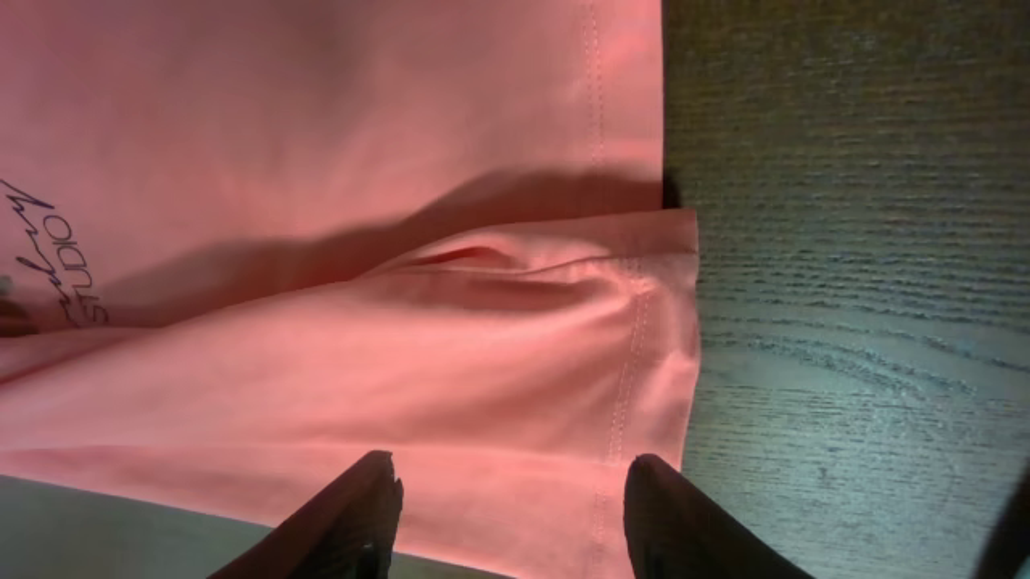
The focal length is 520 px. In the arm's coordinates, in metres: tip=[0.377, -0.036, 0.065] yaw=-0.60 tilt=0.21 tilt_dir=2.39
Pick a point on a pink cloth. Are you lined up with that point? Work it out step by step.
Pink cloth: at (359, 262)
Spot straight below the gripper: (553, 335)
Gap right in the picture ≈ -0.064 m
Gap up in the picture ≈ 0.013 m
Picture right, in the arm's axes = (cos(yaw), sin(yaw)) = (cos(-0.60), sin(-0.60)) = (0.825, -0.565)
Picture up, in the arm's axes = (-sin(yaw), cos(yaw)) = (0.565, 0.825)
Move = gap right × picture right + gap up × picture up = -0.064 × (0.825, -0.565) + 0.013 × (0.565, 0.825) = (-0.045, 0.047) m
Target = tip + move = (0.377, -0.036) + (-0.045, 0.047) = (0.332, 0.011) m
Length of the move = √((-0.045)² + 0.047²) = 0.065 m
Lined up (within 0.02 m)? 0.065 ≥ 0.02, so no
